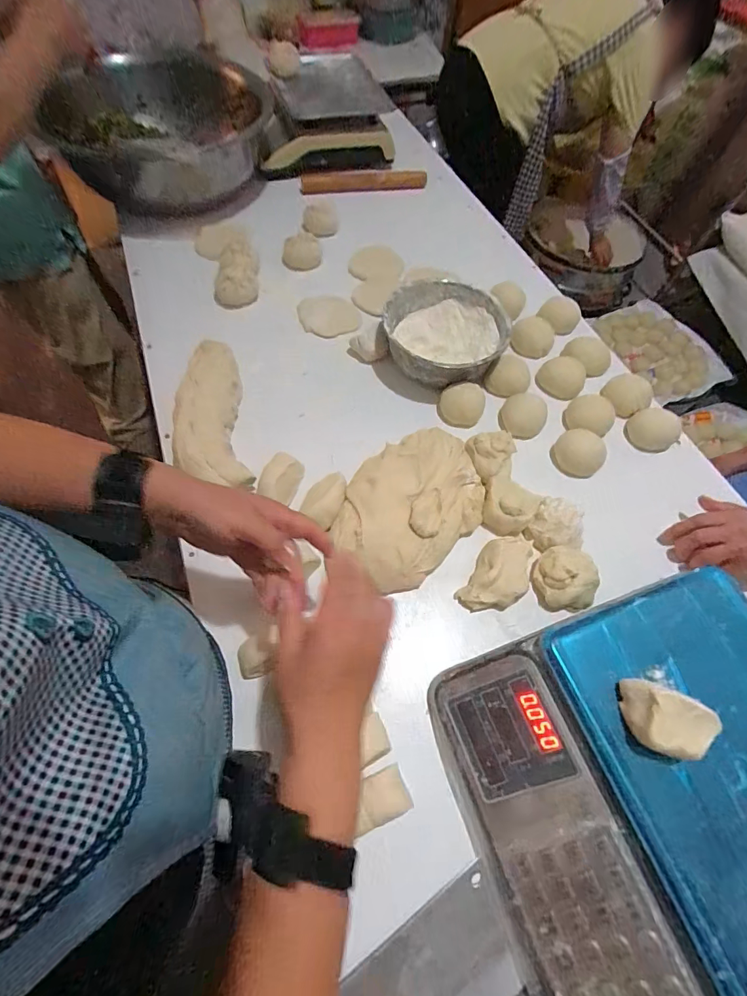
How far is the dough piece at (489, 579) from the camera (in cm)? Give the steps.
Opposite edges: (456, 592), (527, 592)
True span ≈ 9.0 cm
Span in the image = 527 - 456 = 71 px
Focal length ≈ 420 px
Depth = focal length × true span / span in the image = 420 × 9.0 / 71 = 53.2 cm
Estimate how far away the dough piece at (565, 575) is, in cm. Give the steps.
Opposite edges: (530, 579), (600, 579)
True span ≈ 8.8 cm
Span in the image = 600 - 530 = 70 px
Depth = focal length × true span / span in the image = 420 × 8.8 / 70 = 52.8 cm
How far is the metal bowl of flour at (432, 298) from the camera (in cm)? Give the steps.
Opposite edges: (383, 329), (511, 329)
True span ≈ 21.1 cm
Span in the image = 511 - 383 = 128 px
Depth = focal length × true span / span in the image = 420 × 21.1 / 128 = 69.2 cm
